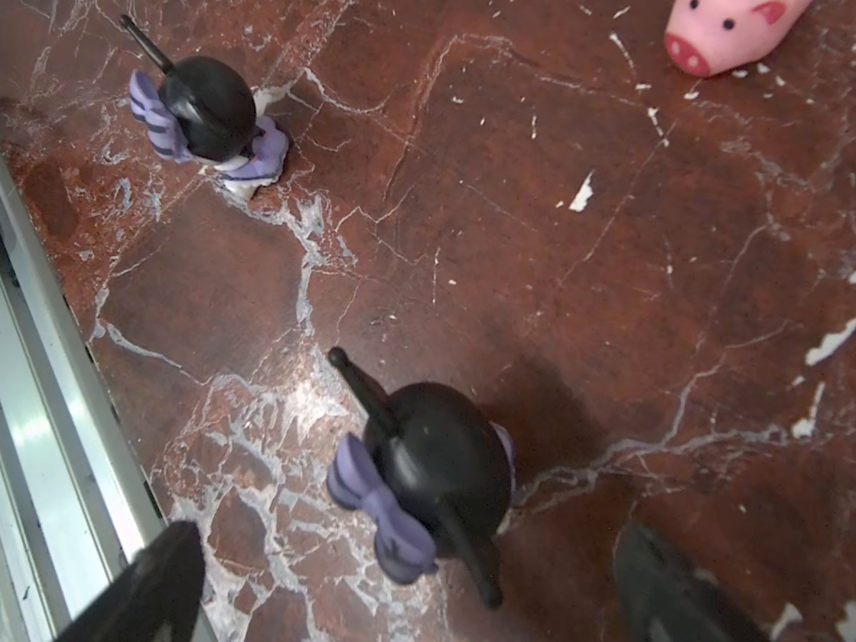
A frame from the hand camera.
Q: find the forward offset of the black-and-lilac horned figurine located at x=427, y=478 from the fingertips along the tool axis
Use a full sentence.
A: Only counting the approach direction, the black-and-lilac horned figurine located at x=427, y=478 is forward of the fingertip plane by 15 millimeters.
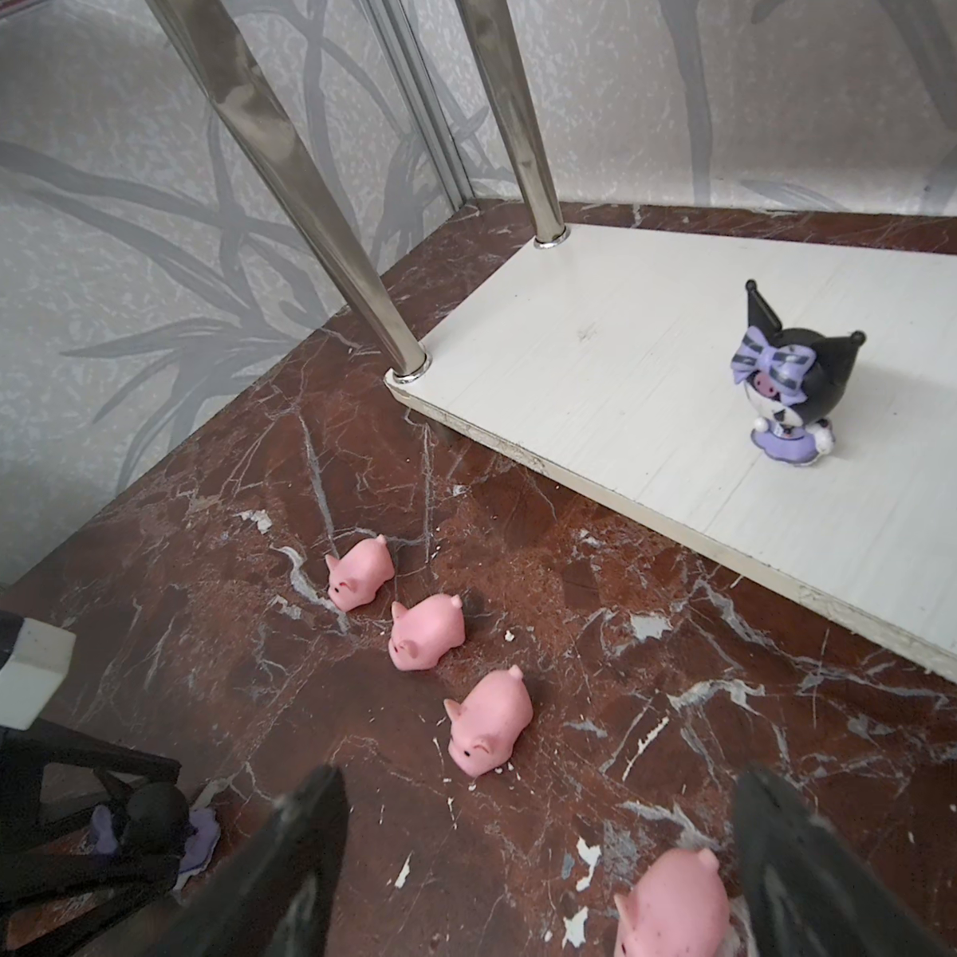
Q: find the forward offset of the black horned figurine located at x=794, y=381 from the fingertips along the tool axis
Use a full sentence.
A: Only counting the approach direction, the black horned figurine located at x=794, y=381 is forward of the fingertip plane by 125 millimeters.
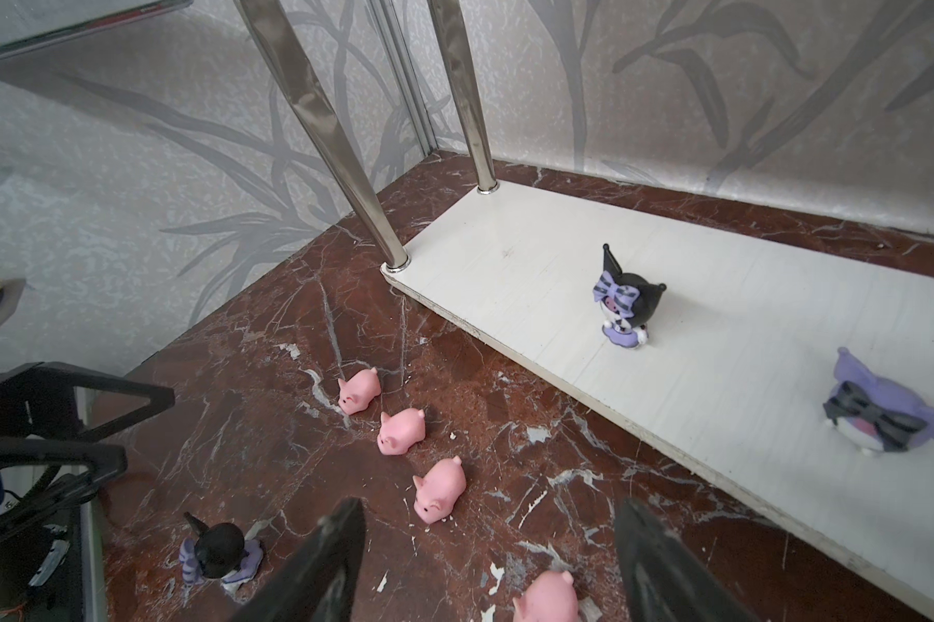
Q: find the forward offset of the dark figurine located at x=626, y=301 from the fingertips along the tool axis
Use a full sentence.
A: Only counting the approach direction, the dark figurine located at x=626, y=301 is forward of the fingertip plane by 139 millimeters.
